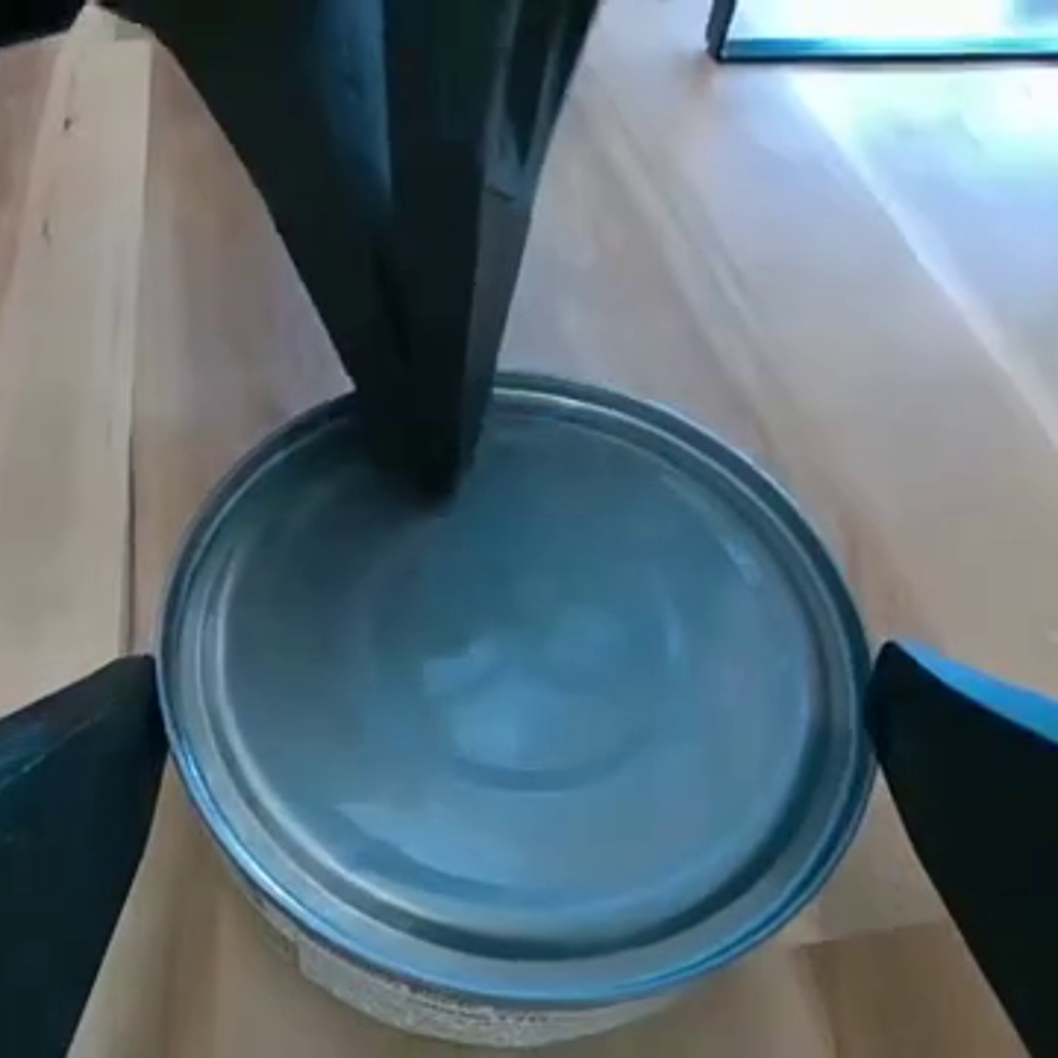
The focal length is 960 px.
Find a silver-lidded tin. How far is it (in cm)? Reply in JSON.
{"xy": [512, 686], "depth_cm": 11.3}
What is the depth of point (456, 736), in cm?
10.9
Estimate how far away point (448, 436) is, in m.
0.122
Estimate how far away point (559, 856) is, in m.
0.100
